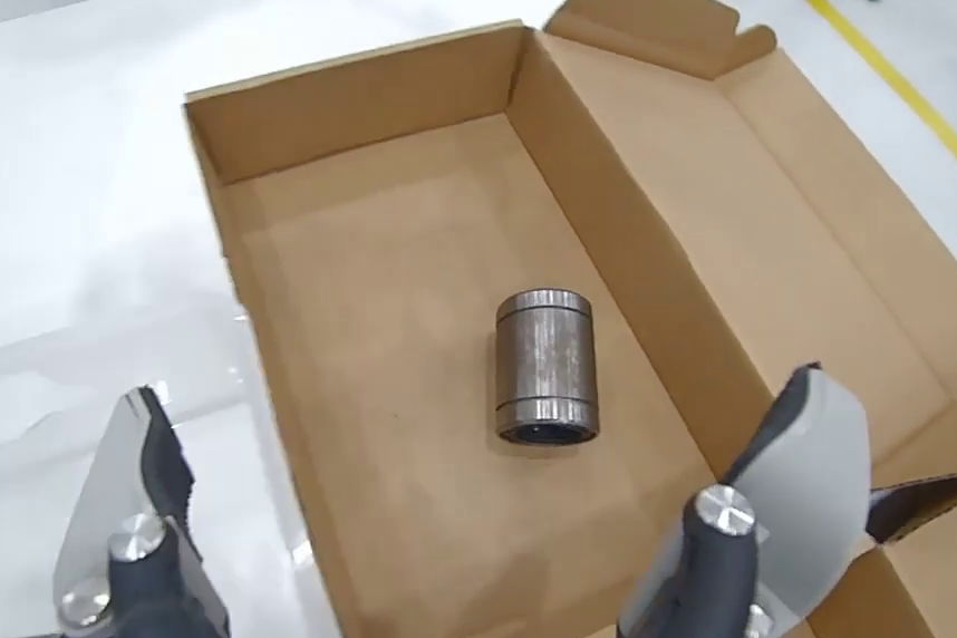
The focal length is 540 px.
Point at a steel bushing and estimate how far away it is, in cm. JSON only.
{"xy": [545, 364], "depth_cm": 25.3}
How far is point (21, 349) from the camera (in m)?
0.191
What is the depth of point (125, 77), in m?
0.374
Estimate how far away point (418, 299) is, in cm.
32.1
